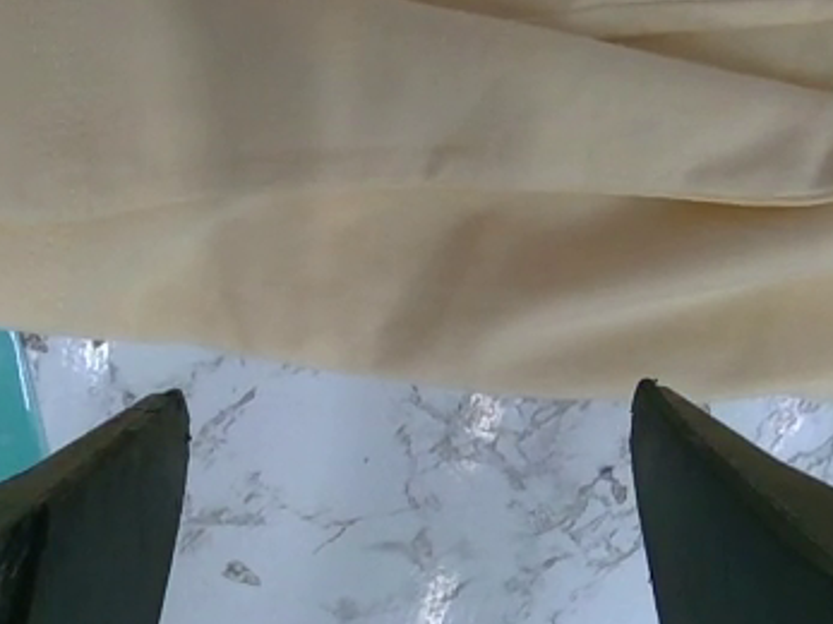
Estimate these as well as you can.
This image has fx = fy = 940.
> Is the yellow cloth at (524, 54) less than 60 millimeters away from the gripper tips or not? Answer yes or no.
no
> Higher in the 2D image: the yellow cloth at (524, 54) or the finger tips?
the yellow cloth at (524, 54)
